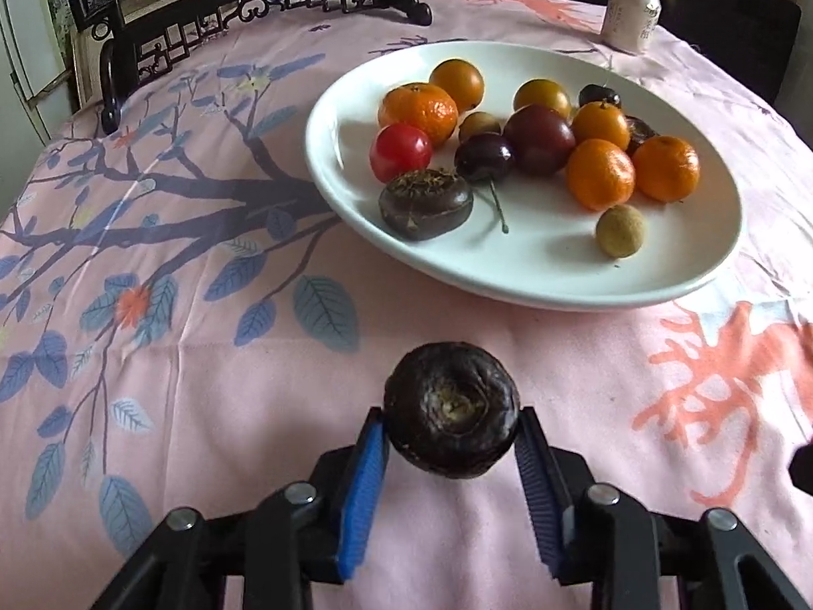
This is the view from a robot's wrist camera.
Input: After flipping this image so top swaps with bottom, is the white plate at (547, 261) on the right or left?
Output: right
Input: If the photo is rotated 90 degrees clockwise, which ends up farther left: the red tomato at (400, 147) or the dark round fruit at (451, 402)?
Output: the dark round fruit
